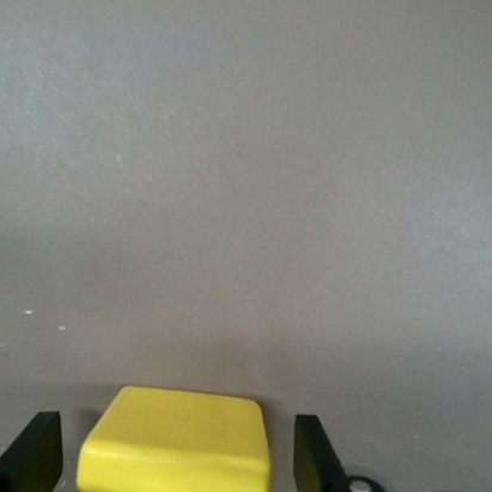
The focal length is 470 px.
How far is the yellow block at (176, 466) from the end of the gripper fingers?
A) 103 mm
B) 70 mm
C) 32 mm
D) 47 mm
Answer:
D
